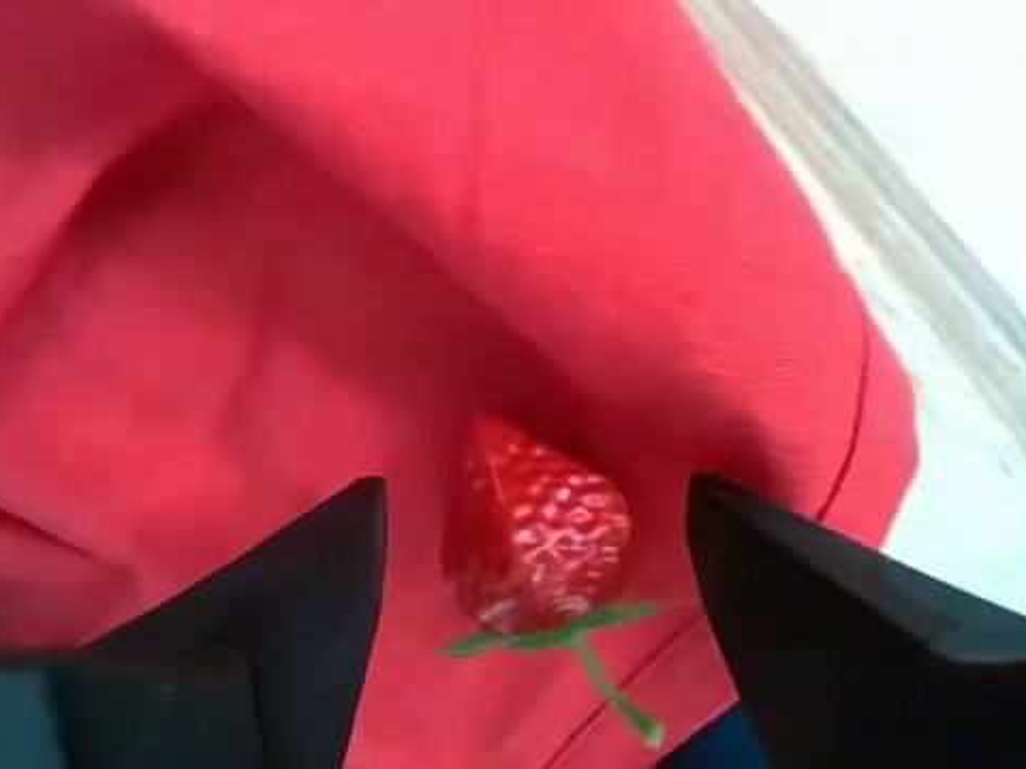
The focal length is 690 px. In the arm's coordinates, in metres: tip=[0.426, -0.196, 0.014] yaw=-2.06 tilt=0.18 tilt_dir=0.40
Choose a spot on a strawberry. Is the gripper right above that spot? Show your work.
Strawberry: at (537, 530)
Spot straight below the gripper: (549, 503)
Error right in the image ≈ -0.001 m
Error up in the image ≈ 0.000 m
Image right, in the arm's axes = (cos(yaw), sin(yaw)) = (cos(-2.06), sin(-2.06)) = (-0.470, -0.883)
Image up, in the arm's axes = (-sin(yaw), cos(yaw)) = (0.883, -0.470)
Move = error right · image right + error up · image up = -0.001 · (-0.470, -0.883) + 0.000 · (0.883, -0.470) = (0.000, 0.001) m
Target = tip + move = (0.426, -0.196) + (0.000, 0.001) = (0.426, -0.195) m
Length of the move = √(0.000² + 0.001²) = 0.001 m
Lined up (within 0.02 m)? 0.001 < 0.02, so yes
